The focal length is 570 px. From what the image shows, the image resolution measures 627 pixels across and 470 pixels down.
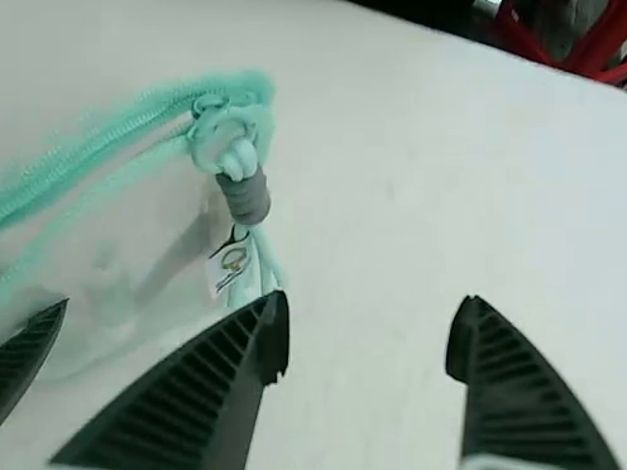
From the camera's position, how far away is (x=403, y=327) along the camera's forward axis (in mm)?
384

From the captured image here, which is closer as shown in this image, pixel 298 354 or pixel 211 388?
pixel 211 388

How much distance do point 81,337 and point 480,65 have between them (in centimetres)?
37.2

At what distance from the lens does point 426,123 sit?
449 mm

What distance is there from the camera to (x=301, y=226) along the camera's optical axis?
40.1 centimetres

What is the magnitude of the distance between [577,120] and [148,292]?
36.4cm

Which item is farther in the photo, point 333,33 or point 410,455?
point 333,33

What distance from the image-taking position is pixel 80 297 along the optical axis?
0.36 meters

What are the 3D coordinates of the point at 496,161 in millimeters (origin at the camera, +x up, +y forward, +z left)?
(58, 445, -143)

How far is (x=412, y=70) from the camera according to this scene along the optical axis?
46.7 cm

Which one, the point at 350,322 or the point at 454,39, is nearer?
the point at 350,322

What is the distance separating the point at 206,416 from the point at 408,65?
42.1 centimetres

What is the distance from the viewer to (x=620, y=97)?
48.6cm

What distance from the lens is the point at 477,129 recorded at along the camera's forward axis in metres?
0.45

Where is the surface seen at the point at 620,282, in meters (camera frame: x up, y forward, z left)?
(-0.035, 0.421, -0.226)

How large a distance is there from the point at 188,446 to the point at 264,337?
38mm

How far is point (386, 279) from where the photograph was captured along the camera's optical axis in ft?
1.30

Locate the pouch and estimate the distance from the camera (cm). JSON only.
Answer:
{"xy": [90, 240], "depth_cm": 37.5}
